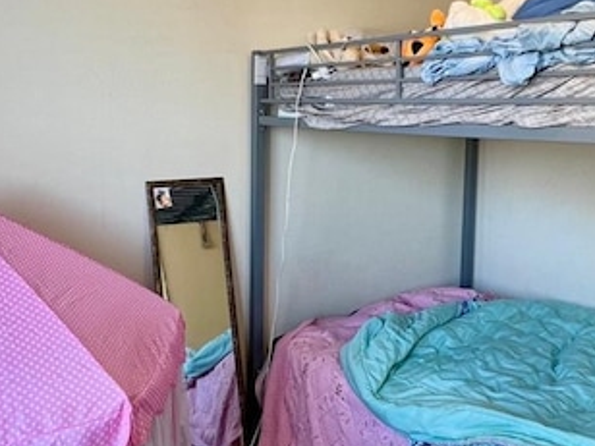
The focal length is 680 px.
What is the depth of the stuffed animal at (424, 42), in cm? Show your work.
Edges: (445, 13), (403, 59)
Physical size ≈ 22.5 cm
Size in pixels = √((445 - 403)² + (59 - 13)²) = 62 px
Depth = focal length × physical size / size in pixels = 680 × 22.5 / 62 = 246.8 cm
